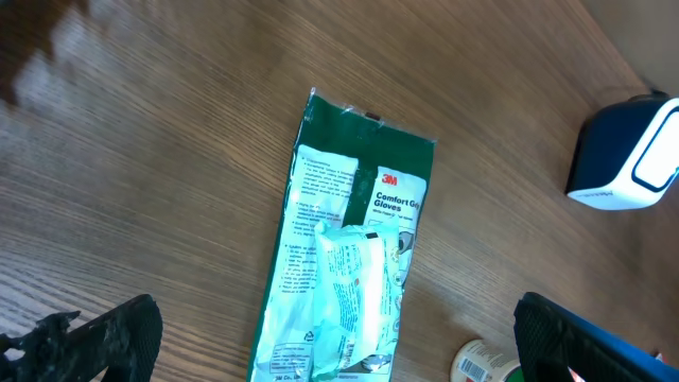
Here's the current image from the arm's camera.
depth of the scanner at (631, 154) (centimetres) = 35.3
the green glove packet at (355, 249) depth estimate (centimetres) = 25.5
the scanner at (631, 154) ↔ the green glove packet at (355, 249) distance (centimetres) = 31.8
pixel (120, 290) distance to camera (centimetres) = 23.5
